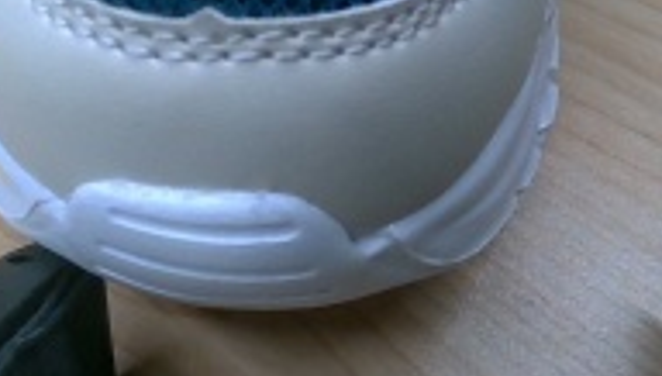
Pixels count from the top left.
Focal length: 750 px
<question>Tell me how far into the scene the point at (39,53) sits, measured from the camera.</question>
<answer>7 centimeters</answer>
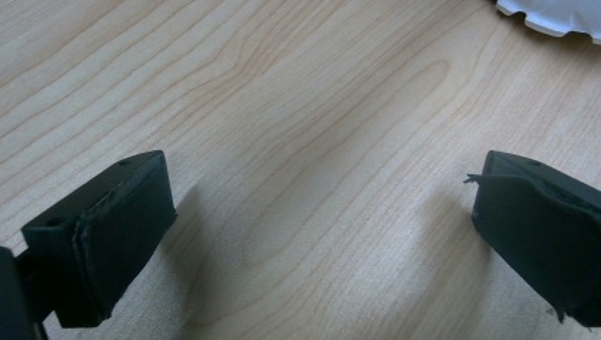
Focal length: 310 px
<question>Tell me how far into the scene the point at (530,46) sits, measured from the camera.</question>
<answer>12 centimeters</answer>
